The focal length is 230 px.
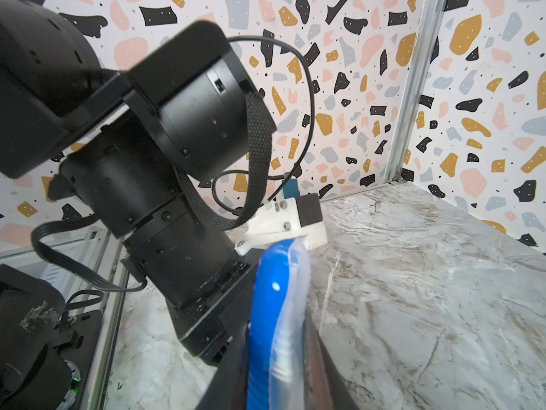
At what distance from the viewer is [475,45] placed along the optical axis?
46.8cm

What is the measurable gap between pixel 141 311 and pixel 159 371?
0.097 metres

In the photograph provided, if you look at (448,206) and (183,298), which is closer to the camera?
(183,298)

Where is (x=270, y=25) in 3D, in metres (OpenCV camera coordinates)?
(-0.004, -0.325, 0.443)

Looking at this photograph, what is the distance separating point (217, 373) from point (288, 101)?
1.723 ft

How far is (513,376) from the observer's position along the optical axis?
0.849 feet

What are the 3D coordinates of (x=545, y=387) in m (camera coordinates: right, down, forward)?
(0.299, 0.187, 0.249)

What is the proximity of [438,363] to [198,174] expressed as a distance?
13.28 inches

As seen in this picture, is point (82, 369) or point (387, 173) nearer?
point (82, 369)

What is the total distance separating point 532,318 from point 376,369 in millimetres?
243

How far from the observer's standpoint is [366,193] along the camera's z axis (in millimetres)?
599

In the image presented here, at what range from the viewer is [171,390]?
0.851ft

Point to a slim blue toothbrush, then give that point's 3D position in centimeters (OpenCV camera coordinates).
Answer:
[272, 302], at (0.0, 3.1, 7.8)

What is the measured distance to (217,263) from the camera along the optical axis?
0.150 meters

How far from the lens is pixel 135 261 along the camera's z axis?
5.60 inches

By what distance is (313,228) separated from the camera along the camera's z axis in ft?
0.649

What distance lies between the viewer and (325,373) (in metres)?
0.067
